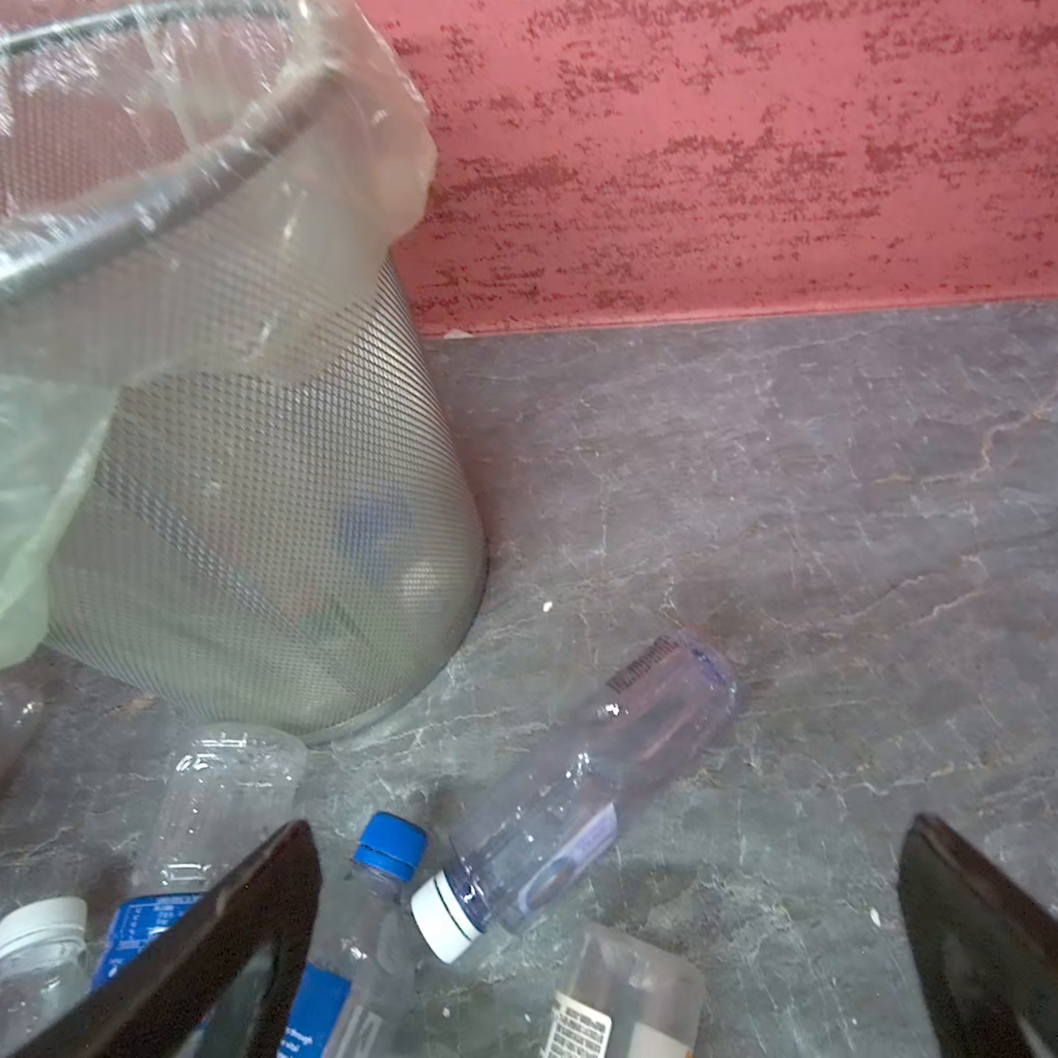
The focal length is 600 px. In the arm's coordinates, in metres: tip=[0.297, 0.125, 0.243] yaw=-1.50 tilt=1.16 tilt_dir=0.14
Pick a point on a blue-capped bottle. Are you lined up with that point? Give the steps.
Blue-capped bottle: pixel (361, 964)
Spot straight below the gripper: (669, 964)
Gap right in the image ≈ -0.126 m
Gap up in the image ≈ 0.002 m
Image right, in the arm's axes = (cos(yaw), sin(yaw)) = (cos(-1.50), sin(-1.50)) = (0.071, -0.997)
Image up, in the arm's axes = (-sin(yaw), cos(yaw)) = (0.997, 0.071)
Move = gap right * image right + gap up * image up = -0.126 * (0.071, -0.997) + 0.002 * (0.997, 0.071) = (-0.007, 0.126) m
New position = tip + move = (0.297, 0.125) + (-0.007, 0.126) = (0.290, 0.251) m
Length of the move = sqrt((-0.007)^2 + 0.126^2) = 0.126 m
Lined up (within 0.02 m)? 0.126 >= 0.02, so no
